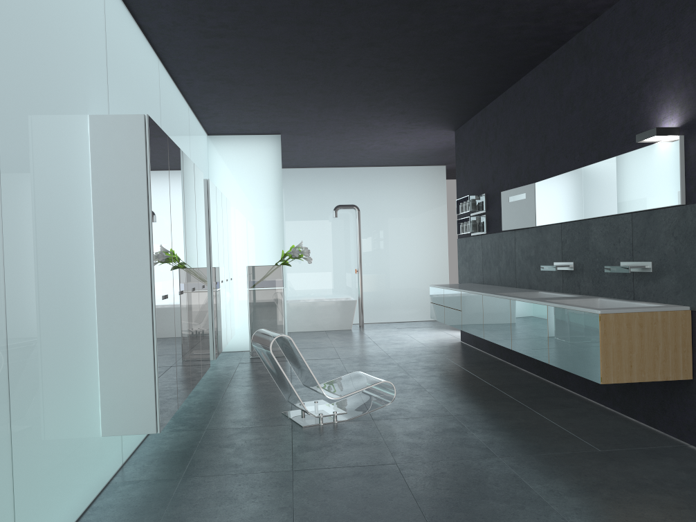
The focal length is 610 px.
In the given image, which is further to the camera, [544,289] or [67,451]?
[544,289]

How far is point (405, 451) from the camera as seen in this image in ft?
15.8

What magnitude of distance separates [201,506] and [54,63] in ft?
9.28

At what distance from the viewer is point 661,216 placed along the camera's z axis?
197 inches

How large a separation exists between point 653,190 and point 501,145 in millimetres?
3821

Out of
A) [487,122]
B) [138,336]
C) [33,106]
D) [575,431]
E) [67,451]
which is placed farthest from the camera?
[487,122]

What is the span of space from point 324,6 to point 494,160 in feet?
14.1

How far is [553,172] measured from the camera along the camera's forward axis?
7.06 meters

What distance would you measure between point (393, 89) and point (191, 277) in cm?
399

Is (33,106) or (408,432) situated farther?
(408,432)

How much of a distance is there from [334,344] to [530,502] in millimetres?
7632

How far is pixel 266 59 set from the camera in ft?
22.5

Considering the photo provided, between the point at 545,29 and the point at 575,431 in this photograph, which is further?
the point at 545,29

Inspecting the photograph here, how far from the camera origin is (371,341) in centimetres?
1146

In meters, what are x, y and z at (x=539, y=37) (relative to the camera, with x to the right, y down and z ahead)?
(2.00, -2.33, 6.44)

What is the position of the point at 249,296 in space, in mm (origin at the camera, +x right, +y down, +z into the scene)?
(-1599, 579, 9942)

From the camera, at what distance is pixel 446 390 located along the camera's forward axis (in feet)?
23.0

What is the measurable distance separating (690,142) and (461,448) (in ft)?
9.61

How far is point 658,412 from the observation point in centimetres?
514

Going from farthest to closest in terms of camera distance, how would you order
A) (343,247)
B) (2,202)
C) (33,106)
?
(343,247)
(33,106)
(2,202)

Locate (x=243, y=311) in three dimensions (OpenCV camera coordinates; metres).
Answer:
(-1.82, 0.88, 10.71)

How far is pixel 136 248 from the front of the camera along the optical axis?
4243 mm

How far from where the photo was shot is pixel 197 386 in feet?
25.3
